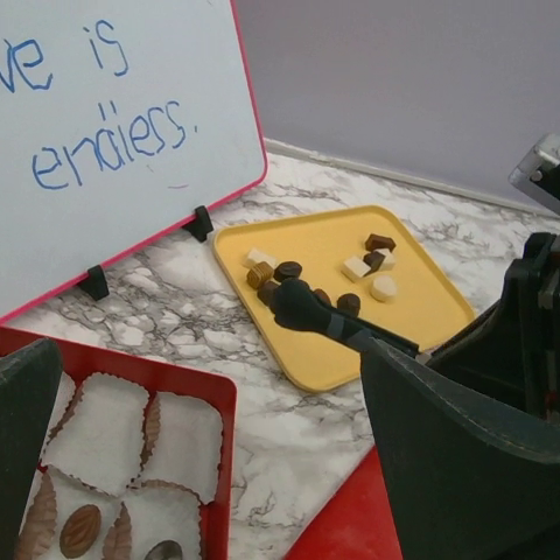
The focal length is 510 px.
| the red tray seen at (350,533) horizontal side vs hand | right |
| distance from camera to the red box seen at (168,378) (inches) | 16.4 |
| approach-axis distance from the fingertips to the red tray seen at (350,533) (inches) | 1.2 |
| the red box seen at (168,378) L/R of the fingertips | left |
